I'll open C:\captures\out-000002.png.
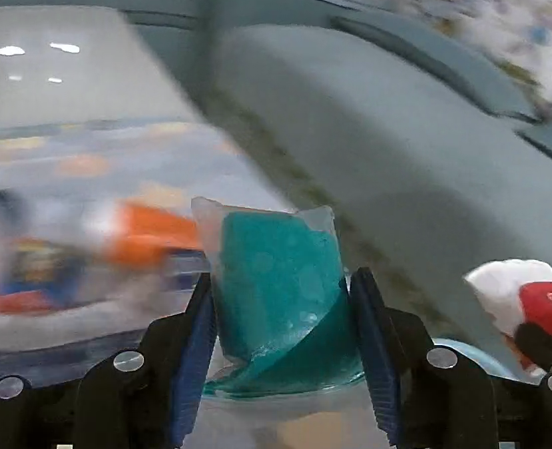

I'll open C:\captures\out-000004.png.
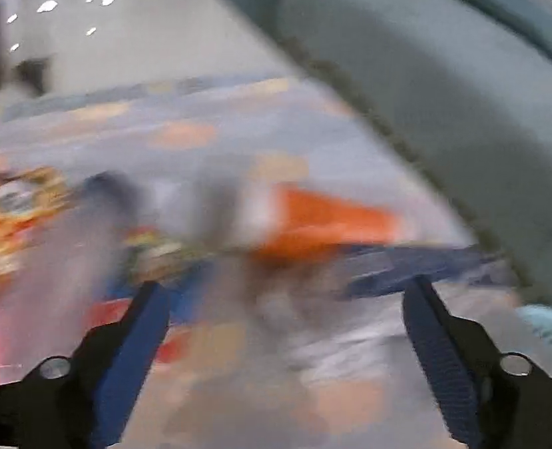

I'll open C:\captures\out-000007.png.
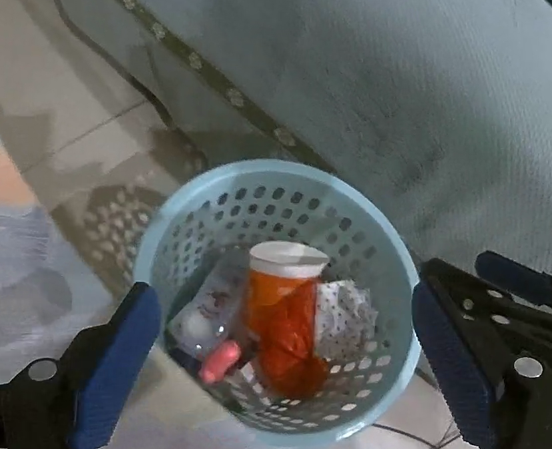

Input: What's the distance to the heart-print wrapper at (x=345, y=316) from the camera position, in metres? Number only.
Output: 0.470
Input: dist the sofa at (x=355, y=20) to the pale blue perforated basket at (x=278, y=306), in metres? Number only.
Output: 0.306
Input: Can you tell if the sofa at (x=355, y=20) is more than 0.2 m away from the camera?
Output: yes
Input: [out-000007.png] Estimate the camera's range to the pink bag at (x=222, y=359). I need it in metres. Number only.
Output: 0.441
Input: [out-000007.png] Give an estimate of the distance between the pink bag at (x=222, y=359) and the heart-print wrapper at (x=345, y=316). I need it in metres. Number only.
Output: 0.150
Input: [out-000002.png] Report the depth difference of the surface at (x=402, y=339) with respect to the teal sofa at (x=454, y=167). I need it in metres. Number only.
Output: -0.540
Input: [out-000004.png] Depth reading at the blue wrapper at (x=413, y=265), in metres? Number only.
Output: 0.225
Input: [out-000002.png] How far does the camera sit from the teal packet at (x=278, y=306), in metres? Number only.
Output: 0.104
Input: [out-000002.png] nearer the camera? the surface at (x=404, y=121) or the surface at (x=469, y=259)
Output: surface at (x=469, y=259)
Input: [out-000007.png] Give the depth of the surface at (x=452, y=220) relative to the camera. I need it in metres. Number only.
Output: 0.405
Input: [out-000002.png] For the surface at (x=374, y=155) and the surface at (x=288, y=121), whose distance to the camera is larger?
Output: surface at (x=288, y=121)
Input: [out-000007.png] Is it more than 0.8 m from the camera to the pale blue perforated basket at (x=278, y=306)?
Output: no
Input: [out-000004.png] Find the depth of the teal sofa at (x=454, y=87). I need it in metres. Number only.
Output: 0.626
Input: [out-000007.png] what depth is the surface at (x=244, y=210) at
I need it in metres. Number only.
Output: 0.433
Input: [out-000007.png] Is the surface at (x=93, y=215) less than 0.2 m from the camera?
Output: no
